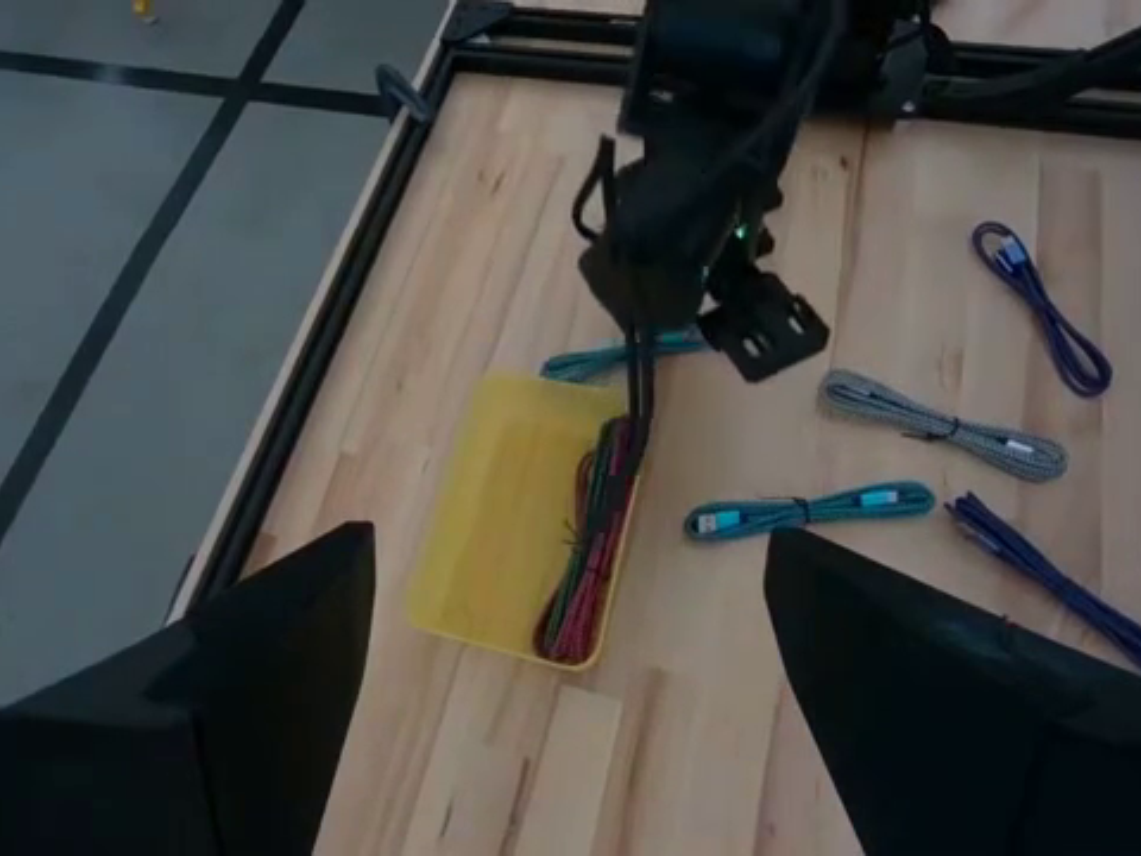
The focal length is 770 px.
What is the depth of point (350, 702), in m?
0.096
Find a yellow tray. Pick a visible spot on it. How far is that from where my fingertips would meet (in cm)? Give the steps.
Where the fingertips would meet: pixel (588, 569), depth ≈ 11.0 cm
Yellow tray: pixel (488, 574), depth ≈ 54.9 cm
Forward = object depth − fingertip depth = 54.9 − 11.0 = 43.9 cm
Right of the fingertips ≈ -3.0 cm
Down from the fingertips ≈ 8.0 cm
Total distance = √(forward² + right² + down²) = √(43.9² + (-3.0)² + 8.0²) = 44.7 cm
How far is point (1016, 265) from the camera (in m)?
0.589
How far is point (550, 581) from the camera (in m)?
0.542
